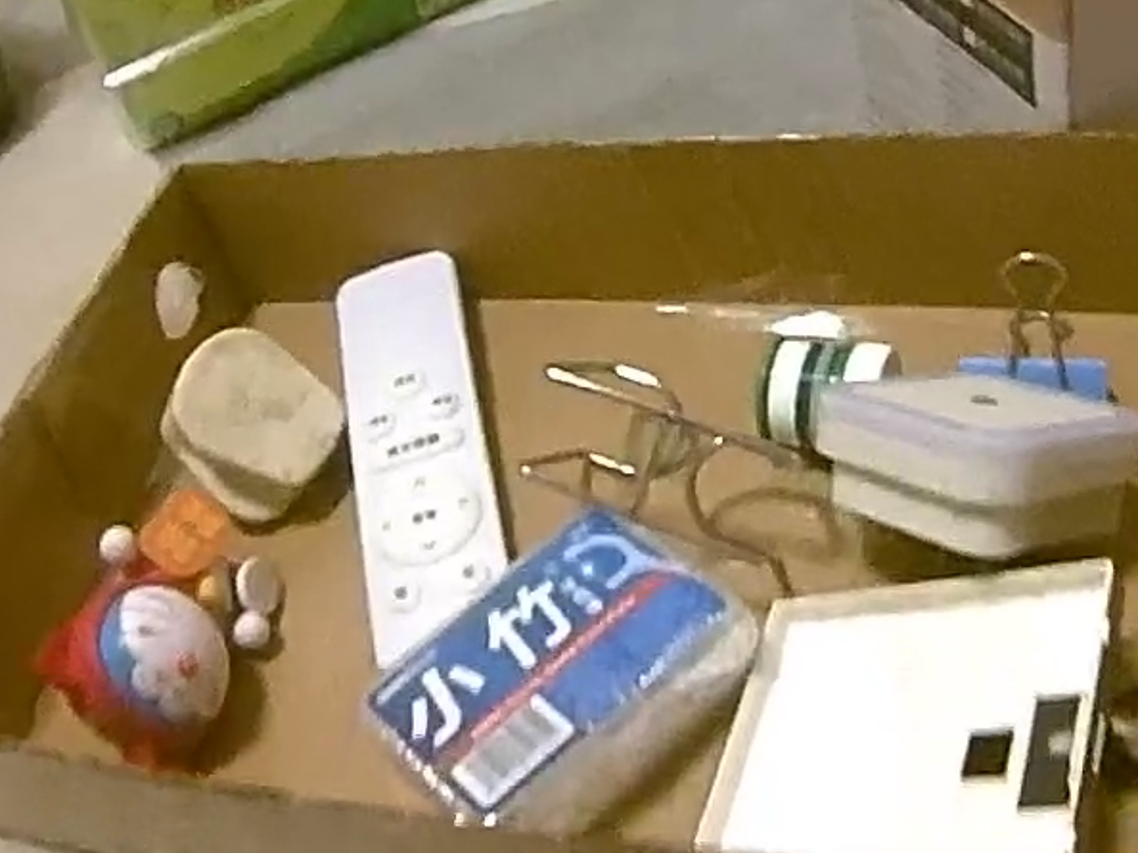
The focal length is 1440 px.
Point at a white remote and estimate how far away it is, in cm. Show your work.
Position in the image: (412, 395)
Opposite edges: (352, 465), (491, 449)
Apparent size = √((491 - 352)² + (465 - 449)²) = 140 px
Real size ≈ 4.0 cm
Distance from the camera = focal length × real size / apparent size = 1440 × 4.0 / 140 = 41.1 cm
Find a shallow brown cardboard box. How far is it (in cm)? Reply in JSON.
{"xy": [658, 257], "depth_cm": 42.3}
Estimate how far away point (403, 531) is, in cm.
38.0
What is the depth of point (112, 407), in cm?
40.6
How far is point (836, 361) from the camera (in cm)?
36.6
